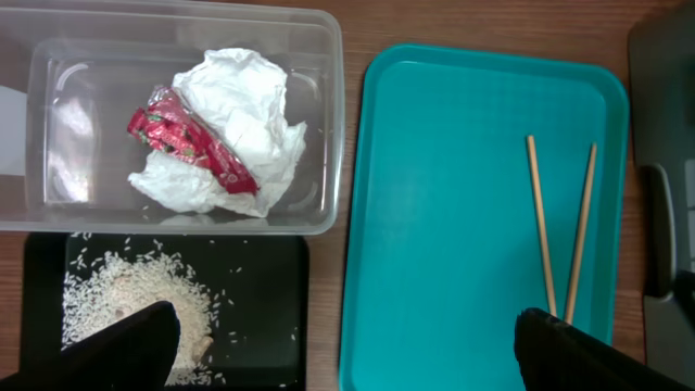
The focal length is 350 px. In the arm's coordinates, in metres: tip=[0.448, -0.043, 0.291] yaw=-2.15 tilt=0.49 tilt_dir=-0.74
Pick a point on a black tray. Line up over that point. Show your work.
Black tray: pixel (266, 289)
Spot straight below the gripper: (324, 234)
Gap right in the image ~ -0.062 m
Gap up in the image ~ -0.060 m
Image right, in the arm's axes = (cos(yaw), sin(yaw)) = (cos(-2.15), sin(-2.15)) = (-0.547, -0.837)
Image up, in the arm's axes = (-sin(yaw), cos(yaw)) = (0.837, -0.547)
Move = gap right * image right + gap up * image up = -0.062 * (-0.547, -0.837) + (-0.060) * (0.837, -0.547) = (-0.016, 0.085) m
Goal = tip + move = (0.448, -0.043) + (-0.016, 0.085) = (0.432, 0.042) m
Distance to move = sqrt((-0.016)**2 + 0.085**2) = 0.086 m
Already lined up (within 0.02 m)? 0.086 >= 0.02, so no
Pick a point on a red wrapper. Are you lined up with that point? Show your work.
Red wrapper: pixel (163, 126)
Spot straight below the gripper: (324, 234)
Gap right in the image ~ -0.157 m
Gap up in the image ~ 0.107 m
Image right, in the arm's axes = (cos(yaw), sin(yaw)) = (cos(-2.15), sin(-2.15)) = (-0.547, -0.837)
Image up, in the arm's axes = (-sin(yaw), cos(yaw)) = (0.837, -0.547)
Move = gap right * image right + gap up * image up = -0.157 * (-0.547, -0.837) + 0.107 * (0.837, -0.547) = (0.175, 0.073) m
Goal = tip + move = (0.448, -0.043) + (0.175, 0.073) = (0.623, 0.030) m
Distance to move = sqrt(0.175**2 + 0.073**2) = 0.190 m
Lined up (within 0.02 m)? 0.190 >= 0.02, so no
